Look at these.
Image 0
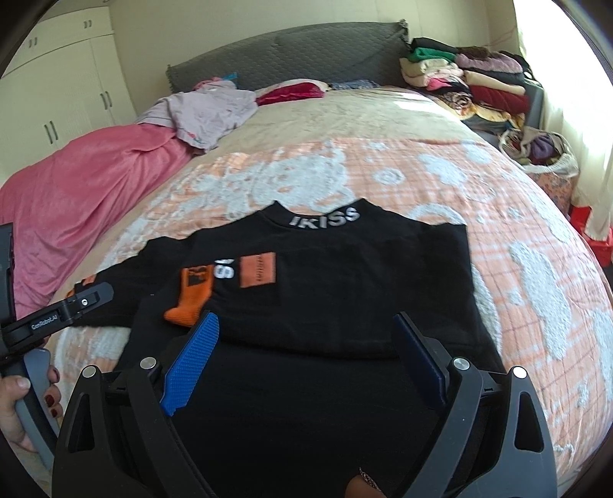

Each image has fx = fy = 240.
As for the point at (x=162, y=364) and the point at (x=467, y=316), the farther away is the point at (x=467, y=316).
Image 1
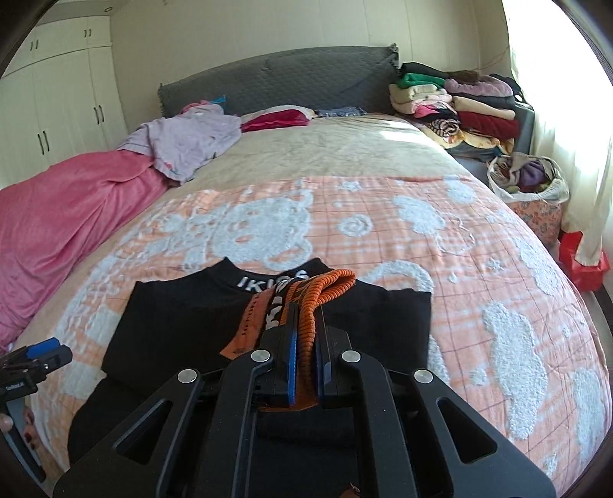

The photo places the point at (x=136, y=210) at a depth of 24.0 inches.
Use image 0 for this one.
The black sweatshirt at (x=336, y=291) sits 9.4 inches from the camera.
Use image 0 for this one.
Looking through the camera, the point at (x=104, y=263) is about 14.5 inches away.
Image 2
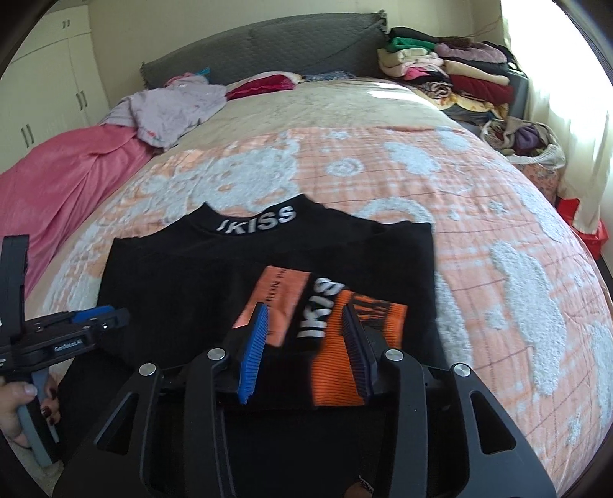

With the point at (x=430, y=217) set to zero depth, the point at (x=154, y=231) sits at 2.1 inches.
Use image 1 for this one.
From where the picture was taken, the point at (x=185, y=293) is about 11.5 inches away.
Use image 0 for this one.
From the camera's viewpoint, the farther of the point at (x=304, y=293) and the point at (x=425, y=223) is the point at (x=425, y=223).
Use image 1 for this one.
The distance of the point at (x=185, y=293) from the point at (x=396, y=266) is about 11.6 inches.
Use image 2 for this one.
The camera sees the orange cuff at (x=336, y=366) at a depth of 5.3 inches.
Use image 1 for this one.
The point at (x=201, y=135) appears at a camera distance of 37.8 inches.
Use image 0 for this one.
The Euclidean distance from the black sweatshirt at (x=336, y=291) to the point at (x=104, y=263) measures 18.8 inches.
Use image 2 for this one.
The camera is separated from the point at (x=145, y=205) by 15.1 inches.
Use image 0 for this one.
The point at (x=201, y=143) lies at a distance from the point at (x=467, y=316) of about 34.4 inches.
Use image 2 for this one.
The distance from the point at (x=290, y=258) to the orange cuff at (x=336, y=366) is 4.5 inches.
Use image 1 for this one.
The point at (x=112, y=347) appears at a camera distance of 8.6 inches.
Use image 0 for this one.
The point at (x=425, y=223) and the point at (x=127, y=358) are 16.1 inches apart.
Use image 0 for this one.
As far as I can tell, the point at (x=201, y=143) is 28.3 inches from the camera.
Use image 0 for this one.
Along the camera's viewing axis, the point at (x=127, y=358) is 7.6 inches out.
